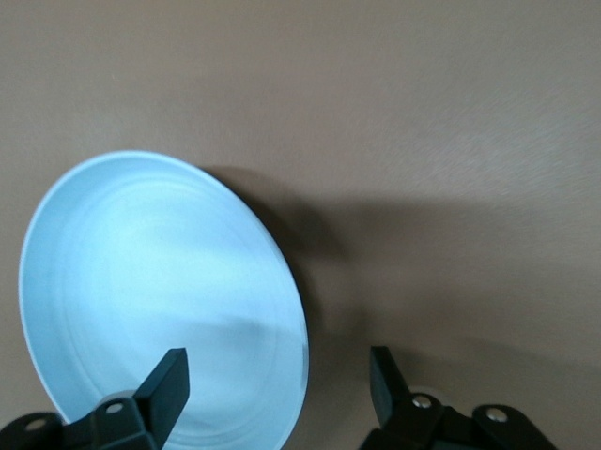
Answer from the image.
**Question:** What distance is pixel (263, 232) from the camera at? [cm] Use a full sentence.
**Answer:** The distance between the lens and pixel (263, 232) is 18.7 cm.

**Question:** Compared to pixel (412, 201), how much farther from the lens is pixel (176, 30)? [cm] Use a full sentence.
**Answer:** The depth of pixel (176, 30) exceeds that of pixel (412, 201) by 3.7 cm.

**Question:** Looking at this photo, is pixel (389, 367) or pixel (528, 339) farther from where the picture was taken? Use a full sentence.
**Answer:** Between pixel (389, 367) and pixel (528, 339), the object deeper in the scene is pixel (528, 339).

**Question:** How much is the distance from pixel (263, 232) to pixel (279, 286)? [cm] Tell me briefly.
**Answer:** Straight-line distance, pixel (263, 232) to pixel (279, 286): 3.4 cm.

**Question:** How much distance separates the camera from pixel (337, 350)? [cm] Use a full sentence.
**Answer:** Looking through the camera, pixel (337, 350) is about 20.3 cm away.

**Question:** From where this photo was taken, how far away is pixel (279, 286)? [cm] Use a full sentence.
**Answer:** From where the picture was taken, pixel (279, 286) is about 20.2 cm away.

